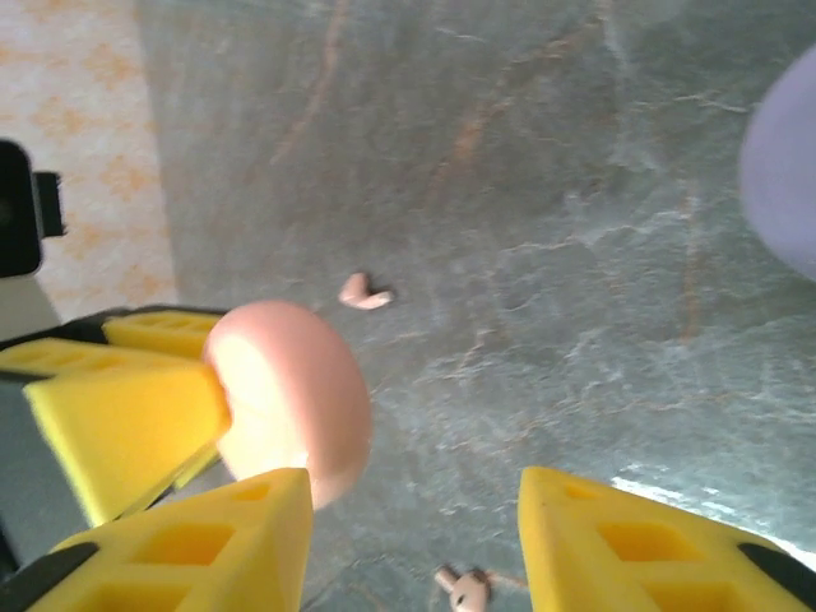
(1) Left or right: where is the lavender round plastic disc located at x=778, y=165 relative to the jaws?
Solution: right
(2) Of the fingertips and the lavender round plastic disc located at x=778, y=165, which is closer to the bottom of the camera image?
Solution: the fingertips
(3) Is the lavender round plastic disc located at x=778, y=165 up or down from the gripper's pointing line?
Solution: up
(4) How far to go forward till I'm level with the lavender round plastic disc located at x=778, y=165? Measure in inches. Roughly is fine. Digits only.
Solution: 1
